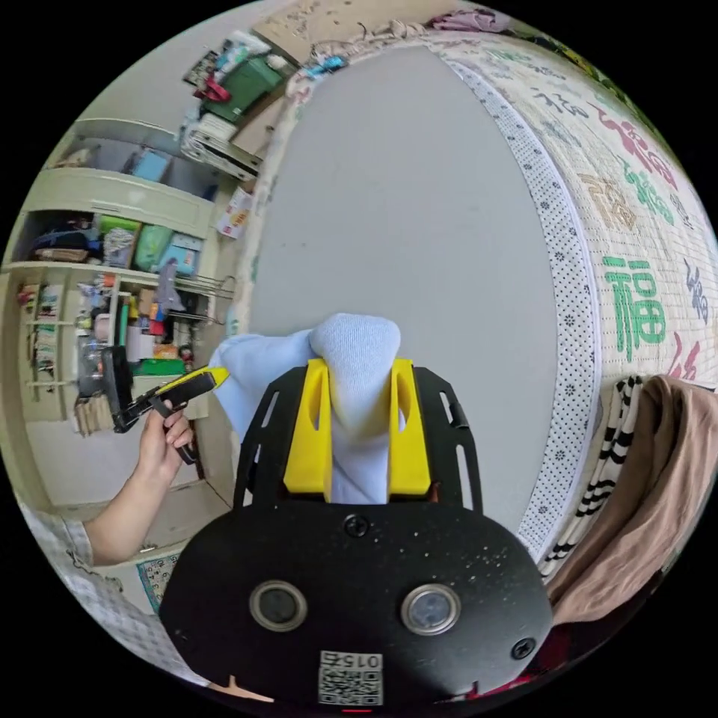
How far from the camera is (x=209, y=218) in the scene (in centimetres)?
199.3

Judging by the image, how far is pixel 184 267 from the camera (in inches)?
78.73

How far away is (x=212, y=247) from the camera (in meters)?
2.136

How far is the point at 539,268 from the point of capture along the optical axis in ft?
0.585

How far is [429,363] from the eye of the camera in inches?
10.10

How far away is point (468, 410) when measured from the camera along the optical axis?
234 millimetres

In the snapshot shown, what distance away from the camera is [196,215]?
1824mm
